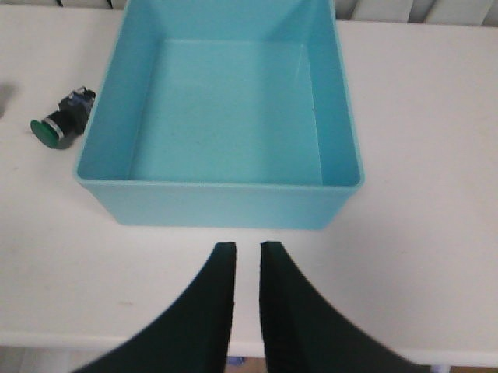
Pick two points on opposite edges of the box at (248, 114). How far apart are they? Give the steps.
Physical size ≈ 23.4 cm
Endpoints: (92, 114), (350, 114)
Apparent size = 350 - 92 = 258 px
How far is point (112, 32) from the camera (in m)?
0.55
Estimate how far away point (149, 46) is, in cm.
50.2
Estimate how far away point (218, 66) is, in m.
0.52
